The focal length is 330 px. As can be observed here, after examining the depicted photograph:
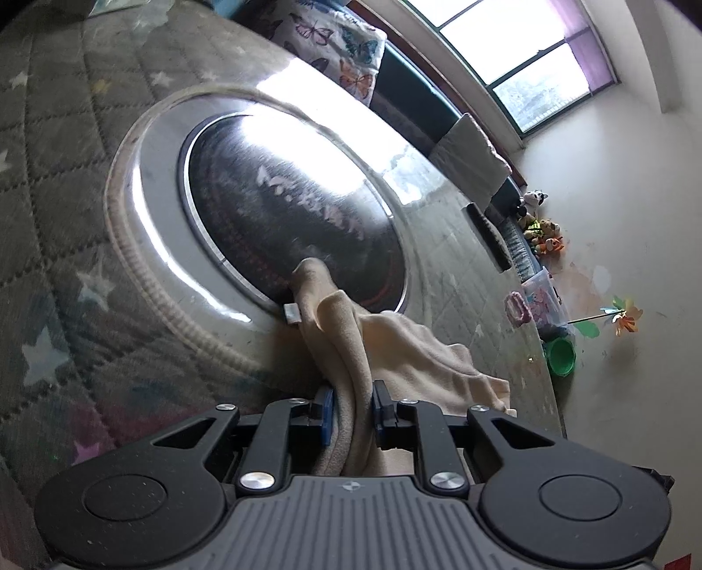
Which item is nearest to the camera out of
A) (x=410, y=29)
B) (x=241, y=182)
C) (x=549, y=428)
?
(x=241, y=182)

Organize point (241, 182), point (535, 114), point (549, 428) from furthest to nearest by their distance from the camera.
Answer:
point (535, 114) → point (549, 428) → point (241, 182)

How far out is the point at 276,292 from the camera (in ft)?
0.656

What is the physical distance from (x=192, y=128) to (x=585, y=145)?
9.941 feet

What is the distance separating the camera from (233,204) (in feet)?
0.672

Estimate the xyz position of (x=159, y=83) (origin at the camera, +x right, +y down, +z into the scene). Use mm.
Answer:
(-161, -186, 189)

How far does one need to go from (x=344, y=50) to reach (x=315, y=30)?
170mm

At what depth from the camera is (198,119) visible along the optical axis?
21.0 centimetres

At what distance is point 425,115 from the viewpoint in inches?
65.52

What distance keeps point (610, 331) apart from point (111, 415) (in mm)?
2249

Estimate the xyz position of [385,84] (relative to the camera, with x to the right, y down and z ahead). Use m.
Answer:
(0.181, -1.222, 1.492)

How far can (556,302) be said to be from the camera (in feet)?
5.596

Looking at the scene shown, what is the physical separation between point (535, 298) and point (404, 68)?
1.563 metres

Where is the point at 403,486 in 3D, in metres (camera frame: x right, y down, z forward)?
(0.011, 0.037, 0.061)

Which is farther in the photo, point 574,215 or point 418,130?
point 574,215

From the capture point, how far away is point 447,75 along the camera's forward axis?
79.03 inches

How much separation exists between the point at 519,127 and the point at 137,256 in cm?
332.3

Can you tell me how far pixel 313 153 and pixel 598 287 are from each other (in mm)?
2191

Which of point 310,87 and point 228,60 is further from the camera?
point 310,87

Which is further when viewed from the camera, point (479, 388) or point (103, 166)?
point (479, 388)

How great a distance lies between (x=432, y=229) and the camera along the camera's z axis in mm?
428

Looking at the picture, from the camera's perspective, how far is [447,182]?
62.3 centimetres

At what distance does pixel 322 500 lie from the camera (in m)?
0.056
